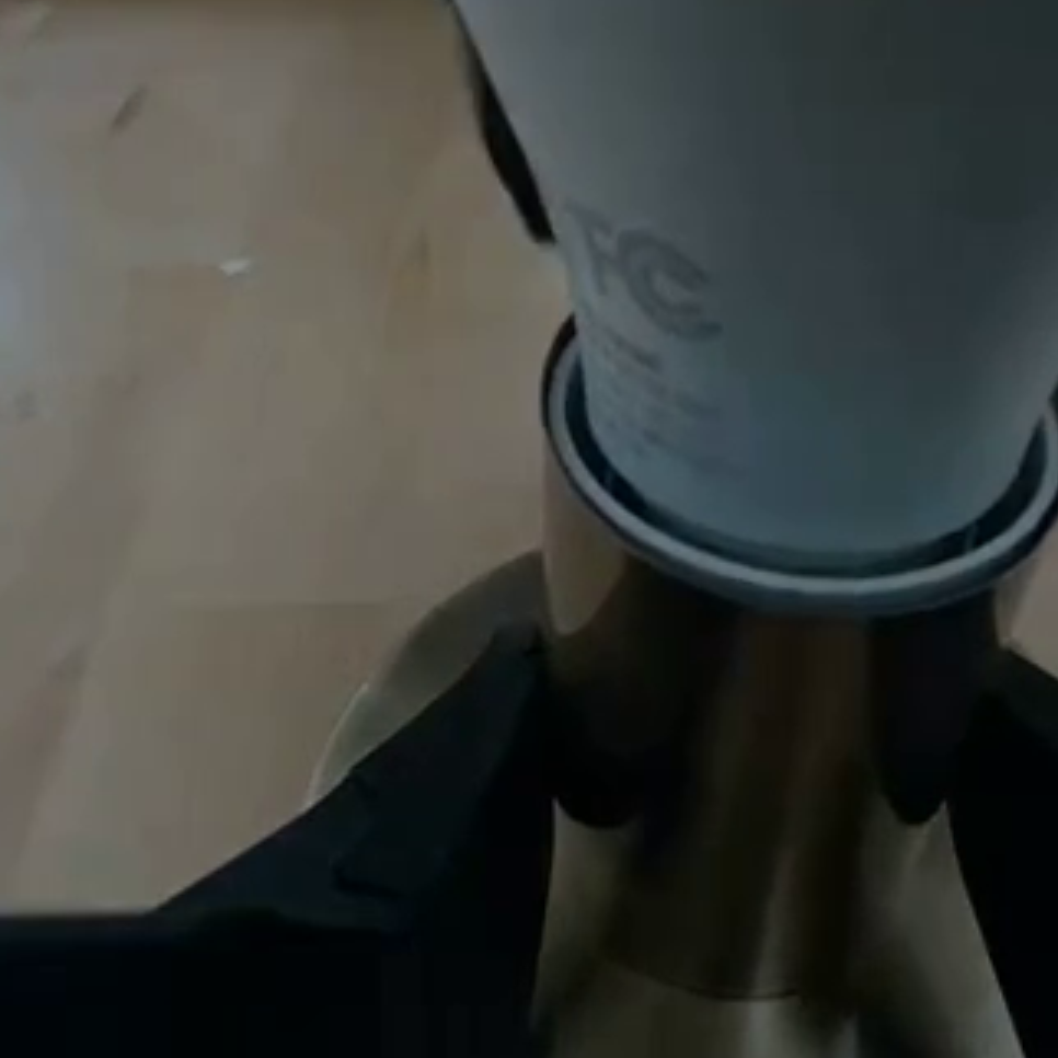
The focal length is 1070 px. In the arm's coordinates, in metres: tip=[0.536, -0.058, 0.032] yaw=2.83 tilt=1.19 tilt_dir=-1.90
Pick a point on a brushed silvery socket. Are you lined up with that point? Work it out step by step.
Brushed silvery socket: at (740, 790)
Going straight down, the gripper lands at: (722, 852)
Offset right in the picture ≈ -0.004 m
Offset up in the picture ≈ -0.022 m, ignoring height (the point only appears above the landing spot because of the viewpoint)
Picture right, in the arm's axes = (cos(yaw), sin(yaw)) = (cos(2.83), sin(2.83)) = (-0.952, 0.307)
Picture up, in the arm's axes = (-sin(yaw), cos(yaw)) = (-0.307, -0.952)
Move = offset right · picture right + offset up · picture up = -0.004 · (-0.952, 0.307) + (-0.022) · (-0.307, -0.952) = (0.011, 0.020) m
Target = tip + move = (0.536, -0.058) + (0.011, 0.020) = (0.547, -0.038) m
Length of the move = √(0.011² + 0.020²) = 0.023 m
Lined up (within 0.02 m)? 0.023 ≥ 0.02, so no
